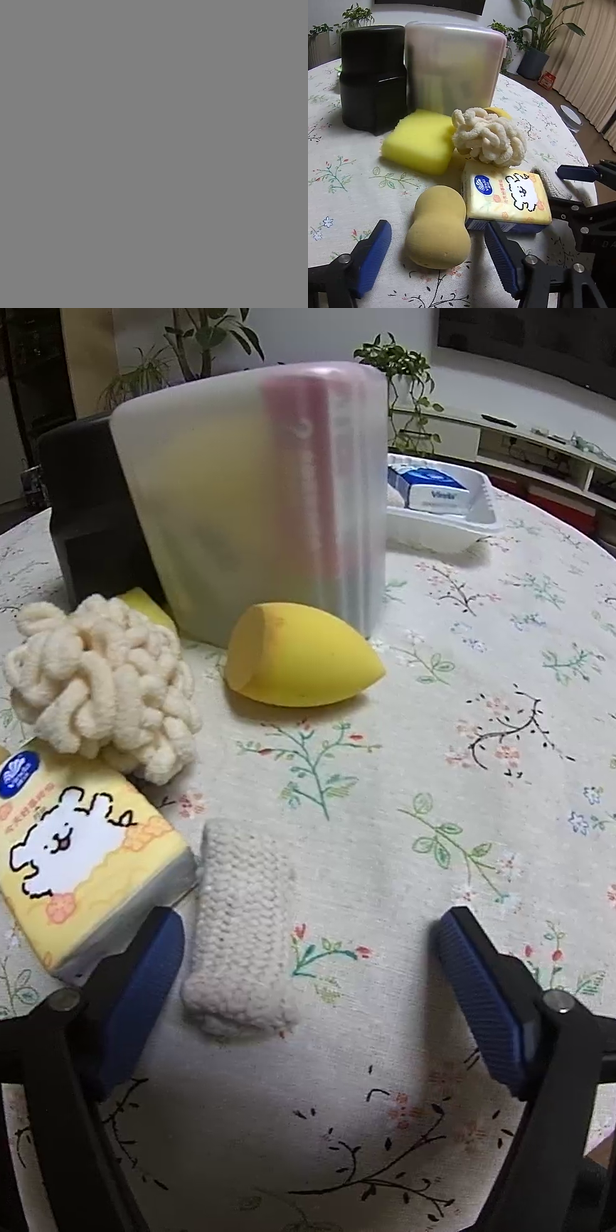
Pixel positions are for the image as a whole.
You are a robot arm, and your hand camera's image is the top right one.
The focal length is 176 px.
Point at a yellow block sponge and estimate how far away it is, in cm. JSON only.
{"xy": [419, 148], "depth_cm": 14.0}
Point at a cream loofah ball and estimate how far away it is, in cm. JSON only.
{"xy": [490, 139], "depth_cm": 11.2}
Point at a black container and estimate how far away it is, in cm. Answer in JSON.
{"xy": [373, 77], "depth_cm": 14.0}
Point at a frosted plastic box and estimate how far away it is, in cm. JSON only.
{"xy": [453, 66], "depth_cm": 14.4}
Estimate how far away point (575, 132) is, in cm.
82.4
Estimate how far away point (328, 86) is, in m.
0.245
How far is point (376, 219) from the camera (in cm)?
12.4
